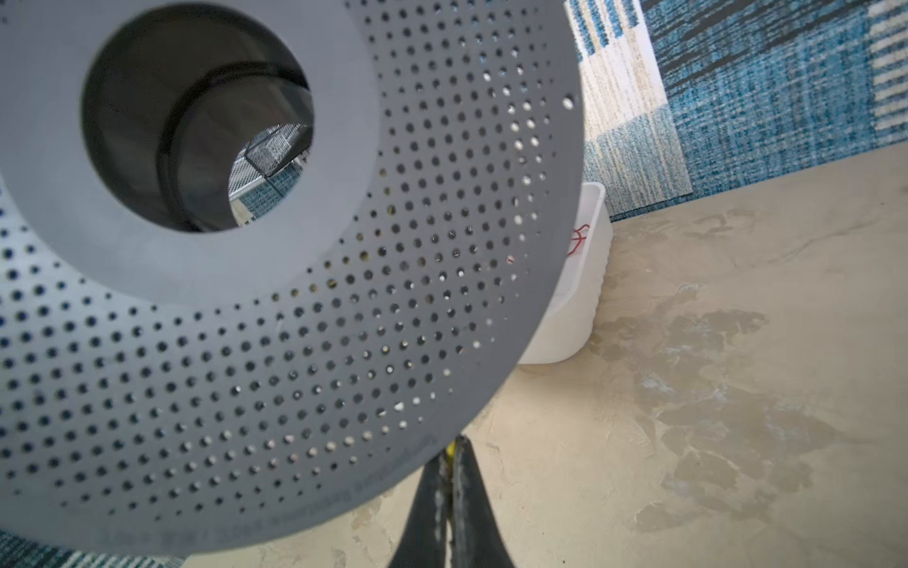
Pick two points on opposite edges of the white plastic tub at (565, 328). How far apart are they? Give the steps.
Physical size ≈ 17.9 cm
Edge pixels: (549, 362), (605, 207)
Apparent size = √((605 - 549)² + (362 - 207)²) = 165 px
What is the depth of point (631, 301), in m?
0.319
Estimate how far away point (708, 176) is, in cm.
38.5
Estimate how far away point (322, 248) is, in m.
0.072
